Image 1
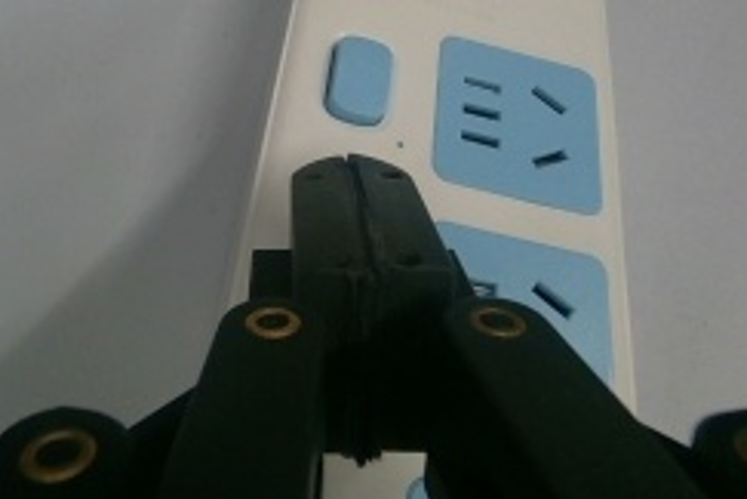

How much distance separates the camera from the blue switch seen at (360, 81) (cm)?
12.7 centimeters
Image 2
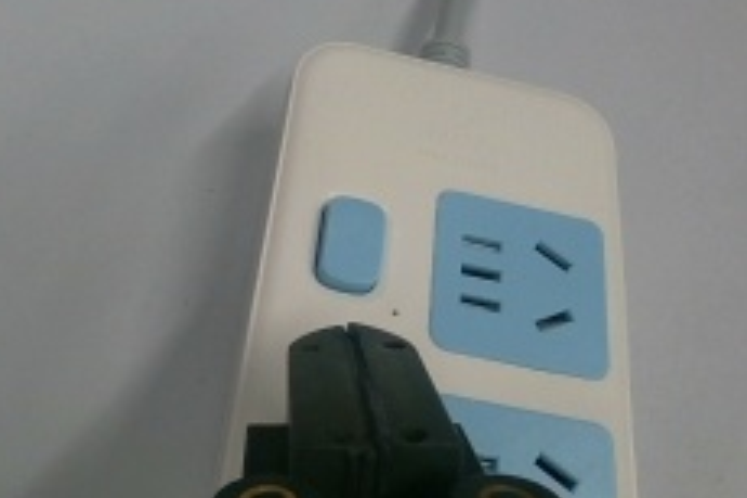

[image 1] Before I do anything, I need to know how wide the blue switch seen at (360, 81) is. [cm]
1.1 centimeters
